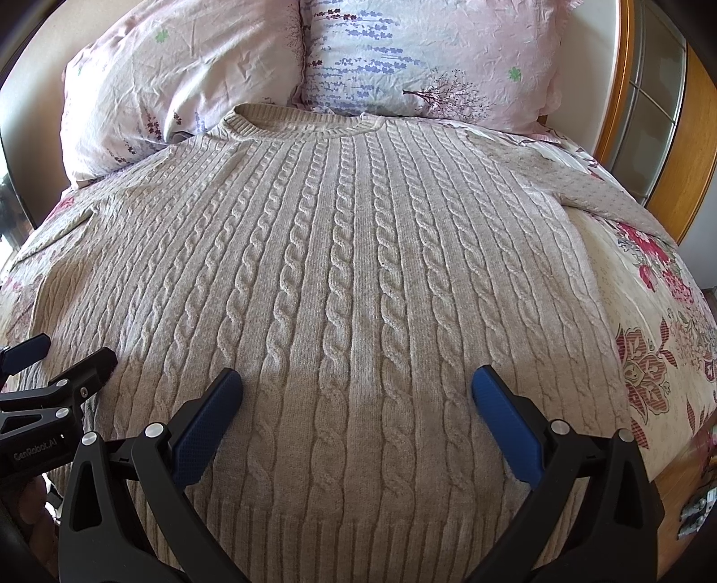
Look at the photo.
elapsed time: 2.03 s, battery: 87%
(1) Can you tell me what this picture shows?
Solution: A beige cable-knit sweater is spread out on a bed with floral bedding and two patterned pillows, with black gripper fingers with blue pads in the foreground.
(2) Estimate the camera's range to the sweater at (359, 269).
Solution: 151 mm
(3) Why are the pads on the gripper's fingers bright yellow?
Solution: The pads on the gripper's fingers are blue, not yellow.
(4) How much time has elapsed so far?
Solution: The elapsed time is 2.03 s.
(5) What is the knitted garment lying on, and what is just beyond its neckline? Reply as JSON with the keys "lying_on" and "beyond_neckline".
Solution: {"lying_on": "bed", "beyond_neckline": "pillows"}
